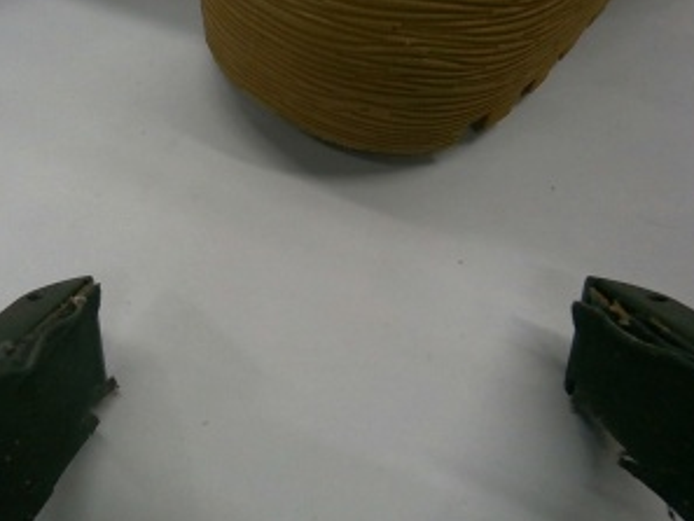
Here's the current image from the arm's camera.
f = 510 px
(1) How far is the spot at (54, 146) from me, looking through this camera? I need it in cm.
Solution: about 12.0cm
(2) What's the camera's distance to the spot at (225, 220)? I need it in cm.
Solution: about 11.4cm
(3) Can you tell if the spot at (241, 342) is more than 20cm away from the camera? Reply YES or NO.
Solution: NO
